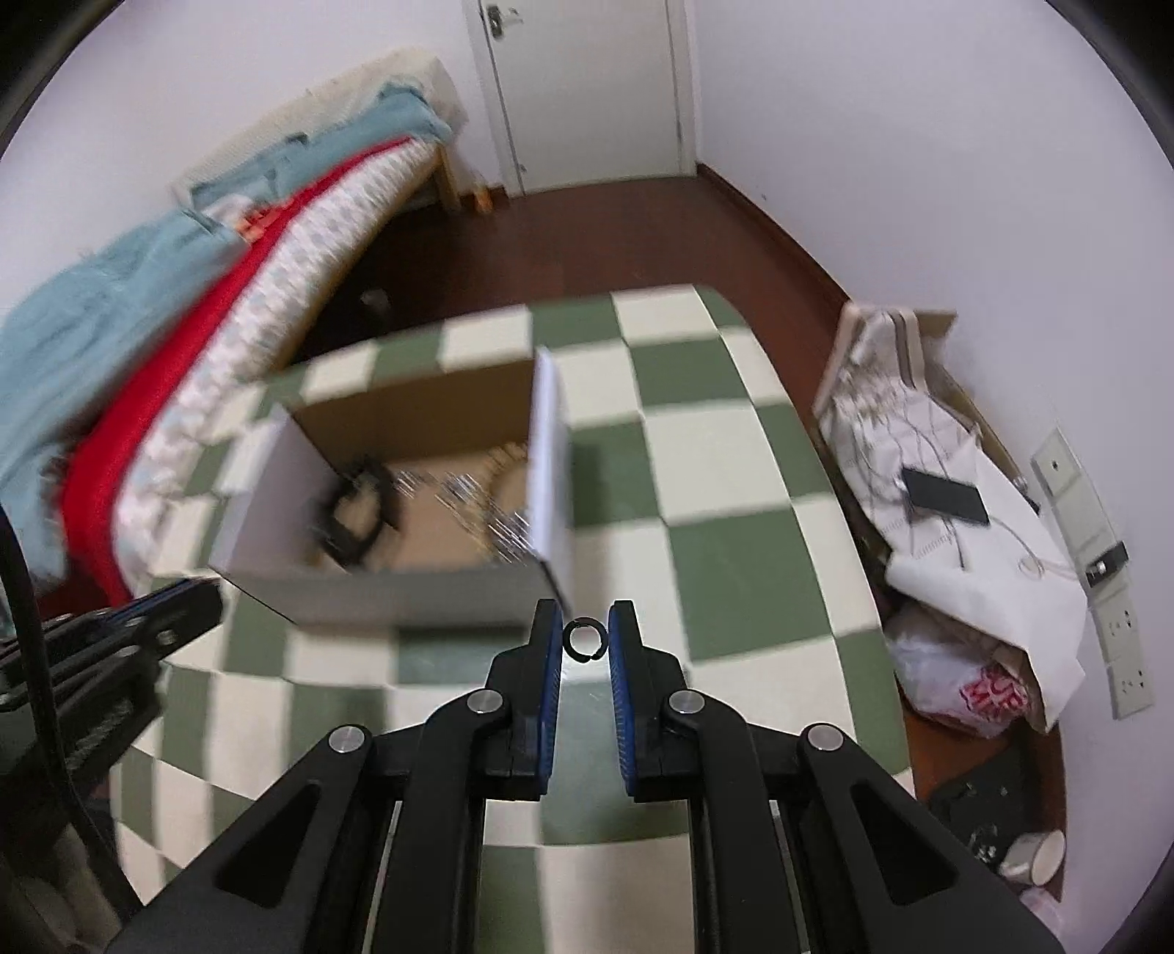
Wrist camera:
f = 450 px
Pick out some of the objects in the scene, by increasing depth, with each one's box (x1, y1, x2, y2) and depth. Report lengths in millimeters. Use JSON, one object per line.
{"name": "white cardboard box", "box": [209, 349, 572, 627], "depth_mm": 217}
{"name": "black bracelet", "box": [313, 456, 399, 568], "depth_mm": 237}
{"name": "black smartphone", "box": [901, 467, 990, 525], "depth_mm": 479}

